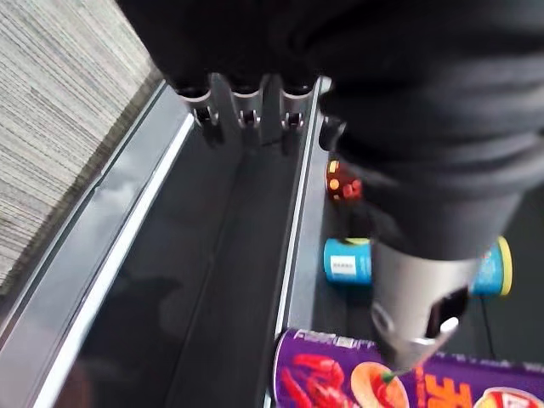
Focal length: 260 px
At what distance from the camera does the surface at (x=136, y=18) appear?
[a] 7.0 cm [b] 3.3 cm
[a]
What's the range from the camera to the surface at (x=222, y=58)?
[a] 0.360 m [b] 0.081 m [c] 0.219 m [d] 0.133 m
[b]
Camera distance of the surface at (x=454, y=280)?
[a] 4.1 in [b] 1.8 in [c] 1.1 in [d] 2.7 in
[d]
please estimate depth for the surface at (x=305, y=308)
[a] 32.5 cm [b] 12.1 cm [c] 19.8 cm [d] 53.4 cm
[a]
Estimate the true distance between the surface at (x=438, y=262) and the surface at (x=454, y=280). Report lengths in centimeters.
0.9 cm.
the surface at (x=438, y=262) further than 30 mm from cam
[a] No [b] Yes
[b]
